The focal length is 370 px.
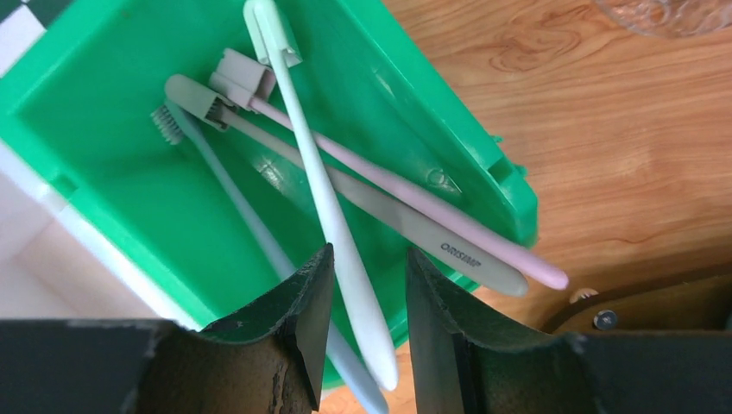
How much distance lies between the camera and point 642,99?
0.192 m

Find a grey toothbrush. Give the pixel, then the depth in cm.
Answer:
[388,220], 16.5 cm

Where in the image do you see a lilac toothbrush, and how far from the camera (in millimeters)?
(415, 203), 157 millimeters

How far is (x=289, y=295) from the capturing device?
0.303 ft

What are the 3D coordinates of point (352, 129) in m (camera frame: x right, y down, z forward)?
(-0.010, -0.041, 0.192)

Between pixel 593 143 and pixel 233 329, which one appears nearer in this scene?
pixel 233 329

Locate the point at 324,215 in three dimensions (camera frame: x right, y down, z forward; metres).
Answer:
(-0.021, 0.002, 0.162)

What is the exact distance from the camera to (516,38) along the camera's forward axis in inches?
7.29

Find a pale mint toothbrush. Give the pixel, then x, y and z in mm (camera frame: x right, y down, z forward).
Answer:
(312, 172), at (-26, -16, 162)

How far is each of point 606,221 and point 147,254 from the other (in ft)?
0.735

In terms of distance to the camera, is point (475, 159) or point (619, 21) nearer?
point (475, 159)

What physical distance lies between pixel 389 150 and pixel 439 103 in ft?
0.248

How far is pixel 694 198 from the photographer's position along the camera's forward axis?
20.4cm

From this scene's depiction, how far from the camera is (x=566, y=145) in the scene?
19.8 centimetres

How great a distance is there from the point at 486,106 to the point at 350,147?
0.243 ft

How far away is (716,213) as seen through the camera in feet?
0.677

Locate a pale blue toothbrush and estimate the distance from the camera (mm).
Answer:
(233, 198), 173 mm

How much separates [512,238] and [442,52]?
0.100 m

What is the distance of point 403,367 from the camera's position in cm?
23.3

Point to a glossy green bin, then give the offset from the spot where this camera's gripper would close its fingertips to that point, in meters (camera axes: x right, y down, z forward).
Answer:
(112, 113), offset (-0.100, -0.055, -0.006)

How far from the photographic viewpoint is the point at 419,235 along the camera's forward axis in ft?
0.529

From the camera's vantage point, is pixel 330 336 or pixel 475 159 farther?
pixel 330 336
